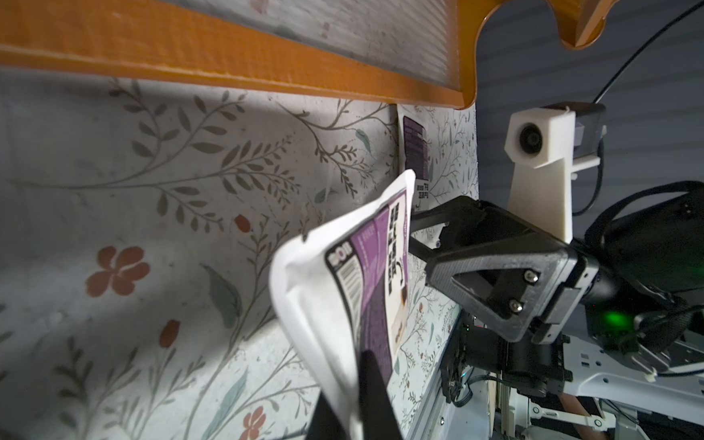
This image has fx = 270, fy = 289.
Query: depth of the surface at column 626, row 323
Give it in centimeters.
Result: ~21.7 centimeters
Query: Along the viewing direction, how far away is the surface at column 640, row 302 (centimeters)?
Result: ~20.2 centimeters
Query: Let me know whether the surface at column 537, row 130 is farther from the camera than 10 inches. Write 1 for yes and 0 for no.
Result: 0
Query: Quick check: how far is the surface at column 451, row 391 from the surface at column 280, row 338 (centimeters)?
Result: ~38.5 centimeters
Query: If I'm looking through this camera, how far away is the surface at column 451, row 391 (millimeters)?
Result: ~427 millimeters
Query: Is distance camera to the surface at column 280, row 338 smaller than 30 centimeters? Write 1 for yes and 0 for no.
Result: 1
